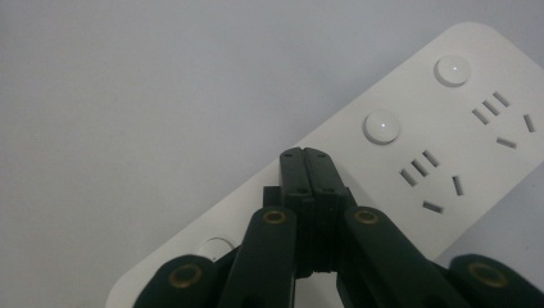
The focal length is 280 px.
I need to know which of the spot at (390, 21) and the spot at (339, 116) is farther from the camera.
The spot at (390, 21).
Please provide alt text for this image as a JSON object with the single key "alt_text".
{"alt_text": "A black gripper positioned over a white power strip with round buttons, set against a plain pale grey surface."}
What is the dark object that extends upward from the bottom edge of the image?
It is a black robotic gripper.
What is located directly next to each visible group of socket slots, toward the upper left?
A round white button is next to each visible group of slots.
